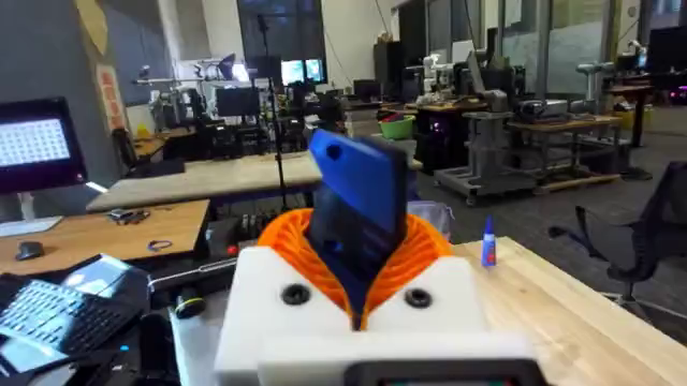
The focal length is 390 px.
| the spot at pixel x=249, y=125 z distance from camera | 376 cm |
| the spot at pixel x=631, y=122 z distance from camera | 427 cm |
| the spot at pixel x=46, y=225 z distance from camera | 161 cm |
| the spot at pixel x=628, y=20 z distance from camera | 476 cm |
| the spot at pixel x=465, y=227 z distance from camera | 287 cm |
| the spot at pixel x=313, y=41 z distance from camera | 600 cm |
